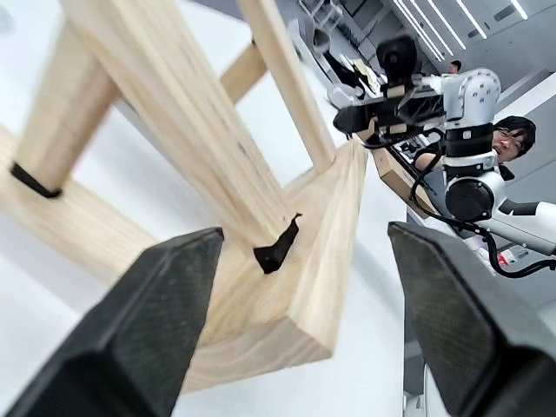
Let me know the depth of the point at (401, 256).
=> It's roughly 9cm from the lens.
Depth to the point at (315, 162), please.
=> Around 26cm.
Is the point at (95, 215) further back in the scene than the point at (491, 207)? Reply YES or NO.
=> NO
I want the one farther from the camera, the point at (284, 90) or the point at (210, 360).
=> The point at (284, 90), it's more distant.
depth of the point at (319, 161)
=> That's 26cm.
